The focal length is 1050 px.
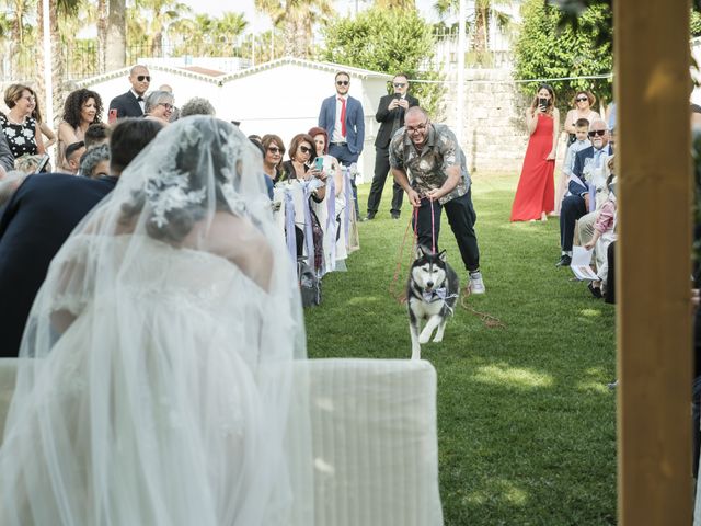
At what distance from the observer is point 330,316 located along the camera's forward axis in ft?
32.7

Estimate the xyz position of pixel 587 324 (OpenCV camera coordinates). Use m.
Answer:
(2.12, 0.55, 9.42)

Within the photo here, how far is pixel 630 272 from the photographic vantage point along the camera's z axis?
9.83ft

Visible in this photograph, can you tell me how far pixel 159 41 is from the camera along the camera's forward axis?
63375 mm

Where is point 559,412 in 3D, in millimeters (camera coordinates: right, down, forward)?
(1315, 942, 6641)

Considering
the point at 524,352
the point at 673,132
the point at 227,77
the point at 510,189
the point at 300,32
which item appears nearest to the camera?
the point at 673,132

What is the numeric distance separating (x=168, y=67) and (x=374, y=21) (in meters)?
6.78

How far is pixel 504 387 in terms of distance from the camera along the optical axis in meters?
7.29

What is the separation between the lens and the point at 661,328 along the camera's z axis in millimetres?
2996

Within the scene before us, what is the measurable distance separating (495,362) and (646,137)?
206 inches

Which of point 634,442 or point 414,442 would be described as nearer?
point 634,442

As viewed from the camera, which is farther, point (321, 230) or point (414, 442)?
point (321, 230)

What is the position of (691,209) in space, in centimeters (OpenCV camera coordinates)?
(96, -15, 297)

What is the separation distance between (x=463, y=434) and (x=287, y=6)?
110 feet

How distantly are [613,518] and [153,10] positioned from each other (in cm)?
5663

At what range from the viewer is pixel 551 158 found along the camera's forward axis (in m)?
17.7

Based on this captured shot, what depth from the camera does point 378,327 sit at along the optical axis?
9492mm

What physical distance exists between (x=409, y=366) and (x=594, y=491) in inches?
73.8

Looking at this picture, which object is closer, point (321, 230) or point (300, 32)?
point (321, 230)

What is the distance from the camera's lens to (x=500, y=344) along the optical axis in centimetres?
864

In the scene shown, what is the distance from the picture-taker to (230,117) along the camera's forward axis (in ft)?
103

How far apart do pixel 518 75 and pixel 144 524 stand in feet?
94.4

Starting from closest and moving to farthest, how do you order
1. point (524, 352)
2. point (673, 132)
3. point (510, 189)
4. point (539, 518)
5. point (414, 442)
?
point (673, 132) → point (414, 442) → point (539, 518) → point (524, 352) → point (510, 189)
